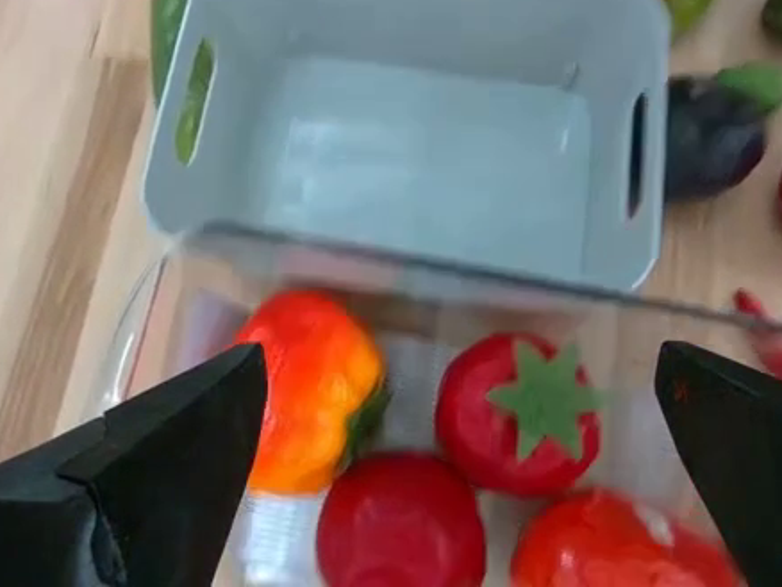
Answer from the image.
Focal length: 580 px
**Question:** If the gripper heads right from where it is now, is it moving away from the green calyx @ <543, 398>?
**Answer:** no

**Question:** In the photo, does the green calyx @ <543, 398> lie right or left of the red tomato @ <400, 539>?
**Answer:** right

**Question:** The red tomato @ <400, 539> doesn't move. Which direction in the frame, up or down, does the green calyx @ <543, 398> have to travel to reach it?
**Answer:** down

